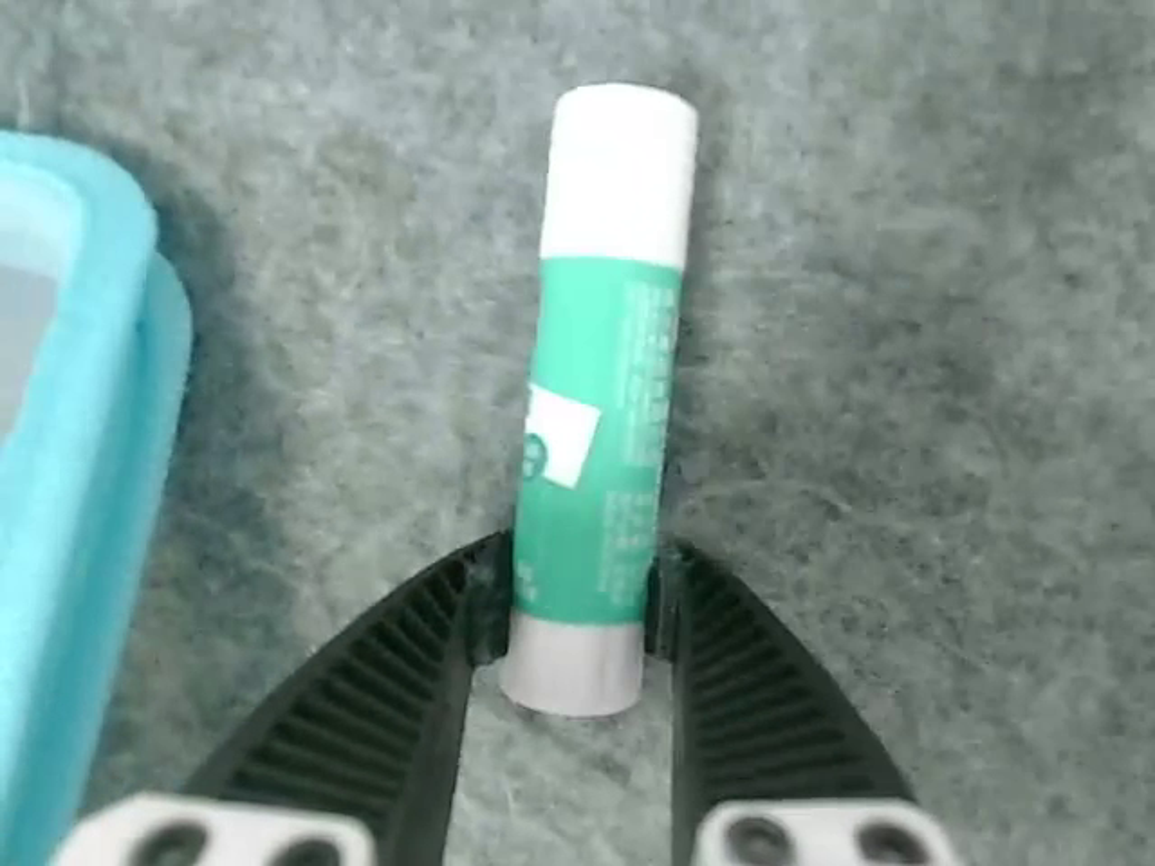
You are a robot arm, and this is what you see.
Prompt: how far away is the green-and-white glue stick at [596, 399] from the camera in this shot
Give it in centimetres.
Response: 10.8

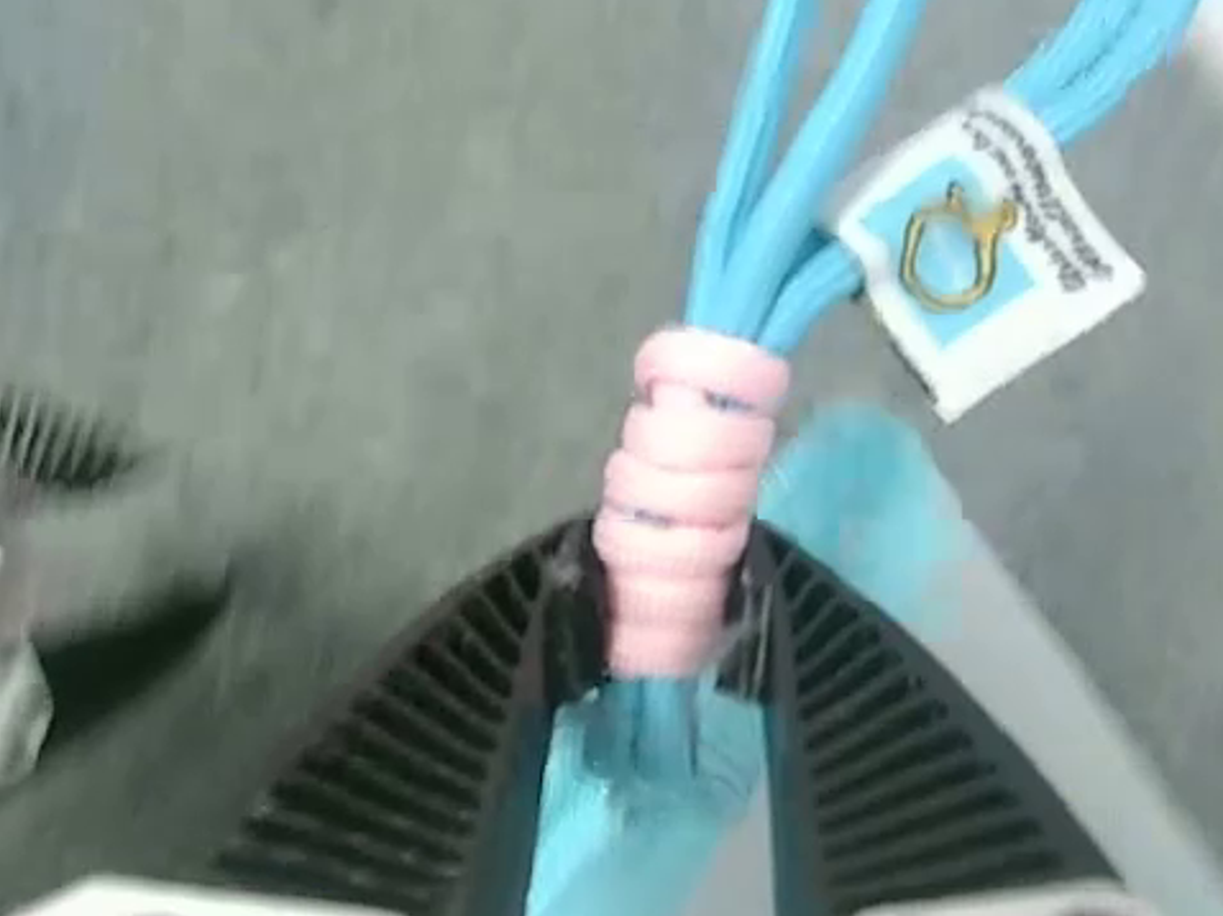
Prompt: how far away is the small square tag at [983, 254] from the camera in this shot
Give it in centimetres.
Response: 12.4

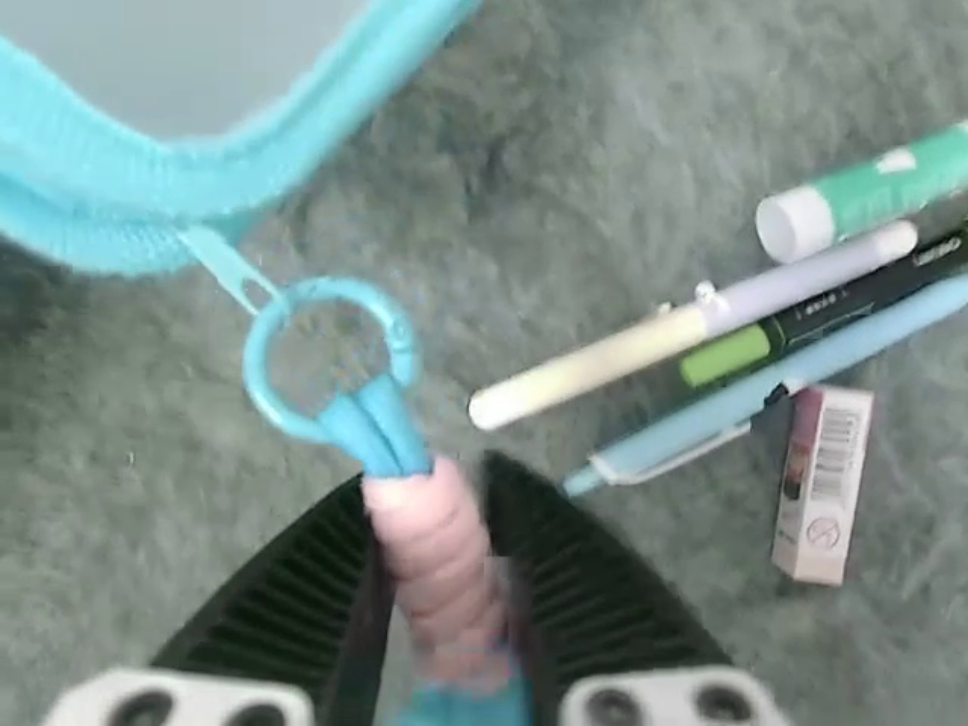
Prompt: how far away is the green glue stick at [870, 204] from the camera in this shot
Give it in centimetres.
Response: 19.2

